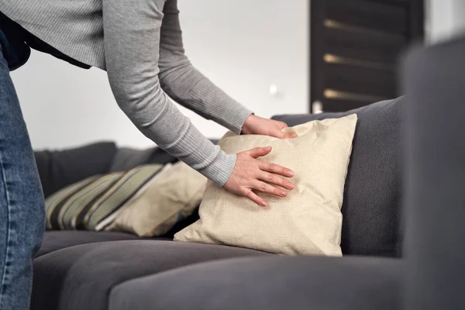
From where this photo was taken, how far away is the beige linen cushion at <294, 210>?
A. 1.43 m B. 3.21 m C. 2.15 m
C.

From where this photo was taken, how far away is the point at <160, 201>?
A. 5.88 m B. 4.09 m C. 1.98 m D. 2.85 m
D.

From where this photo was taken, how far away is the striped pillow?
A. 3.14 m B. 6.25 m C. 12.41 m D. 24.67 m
A.

